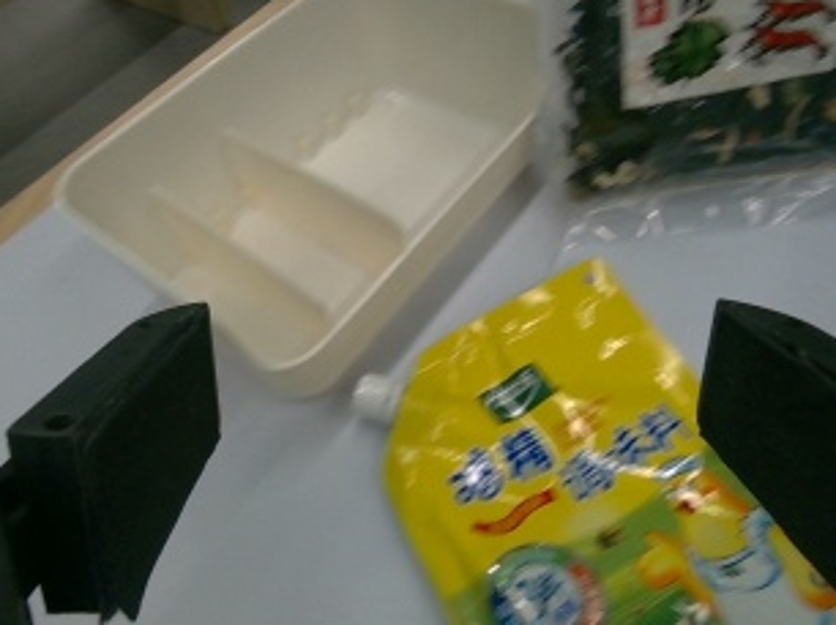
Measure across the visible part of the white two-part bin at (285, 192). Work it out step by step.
Physical span ≈ 15.8 cm
Edge pixels: (229, 49), (453, 245)
Span in pixels = √((453 - 229)² + (245 - 49)²) = 298 px
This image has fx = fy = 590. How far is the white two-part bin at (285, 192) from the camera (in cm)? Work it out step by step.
Distance = focal length · physical span / span in pixels = 590 · 15.8 / 298 = 31.3 cm
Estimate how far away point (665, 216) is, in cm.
32.9
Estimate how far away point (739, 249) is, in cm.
31.0
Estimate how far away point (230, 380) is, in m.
0.30
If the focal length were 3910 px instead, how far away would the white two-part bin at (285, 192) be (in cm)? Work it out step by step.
Distance = focal length · physical span / span in pixels = 3910 · 15.8 / 298 = 207.3 cm
